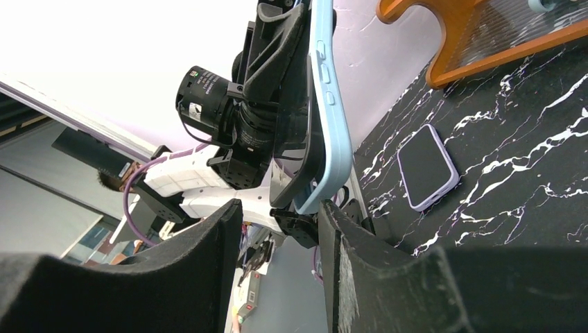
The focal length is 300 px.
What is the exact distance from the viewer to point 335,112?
0.431ft

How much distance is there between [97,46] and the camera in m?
0.65

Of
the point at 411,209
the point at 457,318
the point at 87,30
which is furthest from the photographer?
the point at 87,30

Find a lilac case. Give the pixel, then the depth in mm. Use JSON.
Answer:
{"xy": [426, 166], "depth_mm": 432}

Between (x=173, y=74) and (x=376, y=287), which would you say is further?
(x=173, y=74)

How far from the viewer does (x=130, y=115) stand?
72.9cm

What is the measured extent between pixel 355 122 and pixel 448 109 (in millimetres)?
265

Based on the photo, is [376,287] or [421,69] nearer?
[376,287]

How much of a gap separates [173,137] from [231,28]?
30.4cm

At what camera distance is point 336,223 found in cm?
10.6

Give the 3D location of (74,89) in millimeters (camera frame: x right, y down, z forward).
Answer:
(-517, -189, 698)

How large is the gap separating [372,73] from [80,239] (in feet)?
10.25

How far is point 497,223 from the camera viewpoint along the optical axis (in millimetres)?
301

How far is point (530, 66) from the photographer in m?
0.37

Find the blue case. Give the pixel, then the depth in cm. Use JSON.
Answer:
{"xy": [330, 110], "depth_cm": 13.1}

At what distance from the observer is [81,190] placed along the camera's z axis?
115.48 inches

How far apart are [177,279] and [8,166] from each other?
378.7cm

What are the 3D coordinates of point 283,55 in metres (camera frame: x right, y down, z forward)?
(-0.007, -0.074, 0.195)

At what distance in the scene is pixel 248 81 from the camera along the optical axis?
22.1 cm
